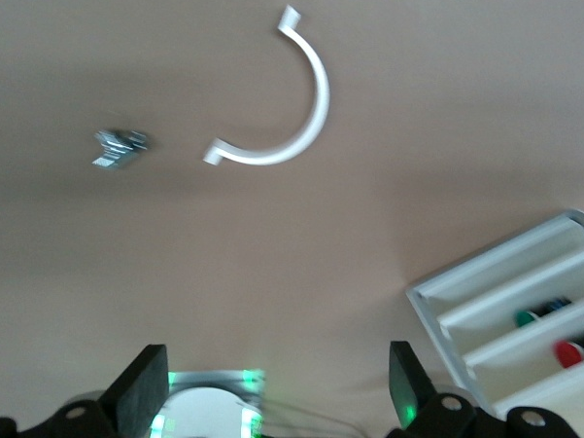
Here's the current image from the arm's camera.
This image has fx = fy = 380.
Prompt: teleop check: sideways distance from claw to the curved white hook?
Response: Left by 9.0 centimetres.

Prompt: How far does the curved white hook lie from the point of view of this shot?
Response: 44.6 centimetres.

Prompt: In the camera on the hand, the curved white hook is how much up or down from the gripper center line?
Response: Up by 10.6 centimetres.

